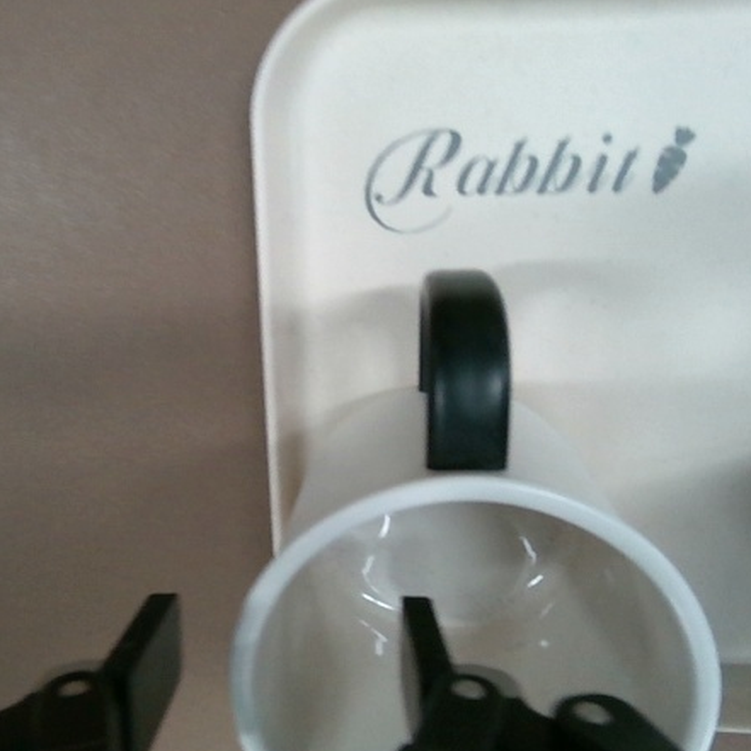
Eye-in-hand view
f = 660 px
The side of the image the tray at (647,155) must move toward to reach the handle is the left.
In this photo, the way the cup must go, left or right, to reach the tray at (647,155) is right.
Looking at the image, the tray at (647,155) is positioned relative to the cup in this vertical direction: up.
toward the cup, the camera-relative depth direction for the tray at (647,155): closer
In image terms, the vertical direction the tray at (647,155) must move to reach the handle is down.
